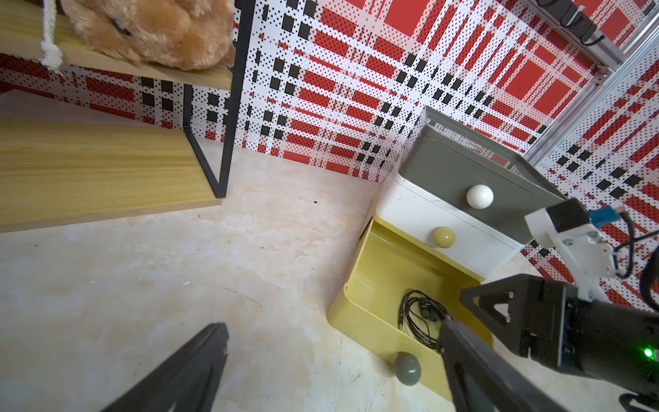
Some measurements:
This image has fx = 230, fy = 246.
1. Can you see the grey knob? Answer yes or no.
yes
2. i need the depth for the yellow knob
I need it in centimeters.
32
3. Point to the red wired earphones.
no red wired earphones in this image
